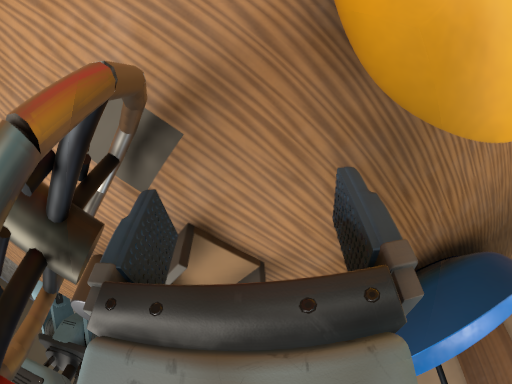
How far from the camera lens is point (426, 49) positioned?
0.276 feet

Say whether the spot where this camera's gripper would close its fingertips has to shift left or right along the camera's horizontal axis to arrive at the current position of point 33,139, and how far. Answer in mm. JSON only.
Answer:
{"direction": "left", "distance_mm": 56}

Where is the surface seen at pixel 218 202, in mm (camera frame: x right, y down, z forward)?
(-45, 13, 286)

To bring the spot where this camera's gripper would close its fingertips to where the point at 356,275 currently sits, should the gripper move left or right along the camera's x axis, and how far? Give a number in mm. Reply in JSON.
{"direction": "right", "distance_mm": 33}

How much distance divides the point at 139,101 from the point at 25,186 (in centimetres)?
8.8

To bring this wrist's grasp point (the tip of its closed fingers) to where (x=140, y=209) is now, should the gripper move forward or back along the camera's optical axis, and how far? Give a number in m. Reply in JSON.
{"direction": "back", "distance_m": 0.021}

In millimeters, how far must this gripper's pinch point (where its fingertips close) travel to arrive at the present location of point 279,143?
133

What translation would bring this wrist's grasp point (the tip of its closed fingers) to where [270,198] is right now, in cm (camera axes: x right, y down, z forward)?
(2.2, 0.0, 15.6)

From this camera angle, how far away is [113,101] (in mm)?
207

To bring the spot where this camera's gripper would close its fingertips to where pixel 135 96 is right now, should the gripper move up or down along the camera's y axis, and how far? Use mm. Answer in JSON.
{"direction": "up", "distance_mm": 62}

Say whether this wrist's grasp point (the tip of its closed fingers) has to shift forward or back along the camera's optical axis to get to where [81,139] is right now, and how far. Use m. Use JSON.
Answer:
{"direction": "back", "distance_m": 0.048}

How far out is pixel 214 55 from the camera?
0.633ft

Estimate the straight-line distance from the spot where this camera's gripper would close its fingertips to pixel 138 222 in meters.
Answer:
0.058

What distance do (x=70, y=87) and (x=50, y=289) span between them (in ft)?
0.668

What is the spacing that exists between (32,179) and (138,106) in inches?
3.49

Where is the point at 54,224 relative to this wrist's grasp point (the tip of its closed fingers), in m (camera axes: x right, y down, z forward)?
(-0.113, 0.012, -0.025)

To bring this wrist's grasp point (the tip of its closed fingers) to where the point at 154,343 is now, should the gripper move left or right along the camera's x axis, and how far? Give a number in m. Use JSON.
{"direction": "left", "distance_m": 0.024}

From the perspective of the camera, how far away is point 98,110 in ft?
0.261

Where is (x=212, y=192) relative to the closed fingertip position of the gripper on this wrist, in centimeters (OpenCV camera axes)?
(-4.6, -0.7, 14.7)

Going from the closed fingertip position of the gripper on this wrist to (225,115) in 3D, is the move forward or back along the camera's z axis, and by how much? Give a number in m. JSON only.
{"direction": "forward", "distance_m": 0.096}
